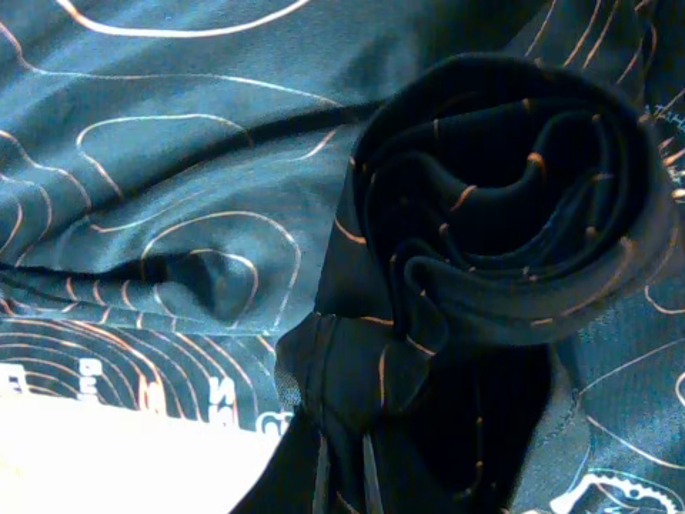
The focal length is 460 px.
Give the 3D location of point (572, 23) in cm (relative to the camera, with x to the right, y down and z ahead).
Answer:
(5.9, -6.0, 11.7)

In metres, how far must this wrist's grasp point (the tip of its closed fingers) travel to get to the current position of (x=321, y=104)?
0.089

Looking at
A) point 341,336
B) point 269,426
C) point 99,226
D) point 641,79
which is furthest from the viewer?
point 269,426

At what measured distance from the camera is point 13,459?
23.5 centimetres

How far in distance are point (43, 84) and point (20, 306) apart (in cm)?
8.5

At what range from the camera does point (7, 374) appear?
0.211 meters

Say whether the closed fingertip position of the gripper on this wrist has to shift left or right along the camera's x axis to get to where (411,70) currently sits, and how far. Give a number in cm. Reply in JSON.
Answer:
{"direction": "right", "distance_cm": 2.0}

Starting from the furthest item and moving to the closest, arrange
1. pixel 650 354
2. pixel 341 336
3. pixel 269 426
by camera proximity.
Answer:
1. pixel 269 426
2. pixel 650 354
3. pixel 341 336

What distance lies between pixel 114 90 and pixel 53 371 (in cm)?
13.1

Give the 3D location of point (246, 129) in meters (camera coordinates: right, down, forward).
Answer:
(-0.030, -0.040, 0.144)

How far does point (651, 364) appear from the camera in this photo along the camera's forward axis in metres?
0.140

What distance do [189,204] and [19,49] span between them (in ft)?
0.230

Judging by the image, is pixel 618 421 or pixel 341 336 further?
pixel 618 421

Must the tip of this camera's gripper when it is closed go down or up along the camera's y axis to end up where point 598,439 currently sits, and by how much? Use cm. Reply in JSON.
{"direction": "down", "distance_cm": 2.5}

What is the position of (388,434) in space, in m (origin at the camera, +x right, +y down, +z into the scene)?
(0.007, 0.029, 0.074)

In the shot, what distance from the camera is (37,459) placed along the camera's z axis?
231 mm

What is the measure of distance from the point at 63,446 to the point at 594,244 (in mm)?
247

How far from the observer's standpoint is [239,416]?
0.189 m

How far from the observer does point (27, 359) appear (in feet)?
0.667

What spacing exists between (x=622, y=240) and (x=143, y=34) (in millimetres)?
137

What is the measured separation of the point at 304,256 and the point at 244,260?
0.071ft

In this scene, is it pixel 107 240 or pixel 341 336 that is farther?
pixel 107 240

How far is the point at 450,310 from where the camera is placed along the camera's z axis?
9.2cm

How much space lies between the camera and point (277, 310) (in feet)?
0.533

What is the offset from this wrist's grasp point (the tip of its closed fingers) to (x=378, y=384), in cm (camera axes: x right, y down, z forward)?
(0.7, -1.2, -1.2)

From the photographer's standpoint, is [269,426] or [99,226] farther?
[269,426]

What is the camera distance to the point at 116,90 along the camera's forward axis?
0.470 ft
